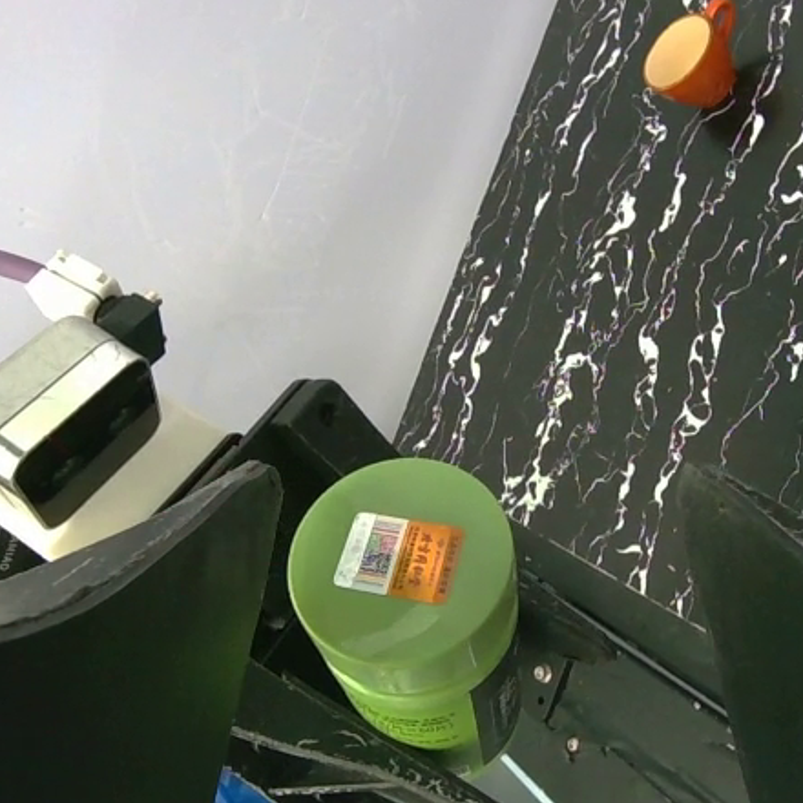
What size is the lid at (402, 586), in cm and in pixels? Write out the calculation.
Real span ≈ 5.1 cm
Edge pixels: (402, 458), (402, 692)
Span in the image = 692 - 458 = 234 px
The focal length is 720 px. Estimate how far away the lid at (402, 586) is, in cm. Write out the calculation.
Depth = focal length × real span / span in the image = 720 × 5.1 / 234 = 15.7 cm
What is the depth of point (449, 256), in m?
0.832
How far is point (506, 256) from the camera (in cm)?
75.6
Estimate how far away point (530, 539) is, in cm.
61.0
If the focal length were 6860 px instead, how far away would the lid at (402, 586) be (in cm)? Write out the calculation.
Depth = focal length × real span / span in the image = 6860 × 5.1 / 234 = 149.5 cm
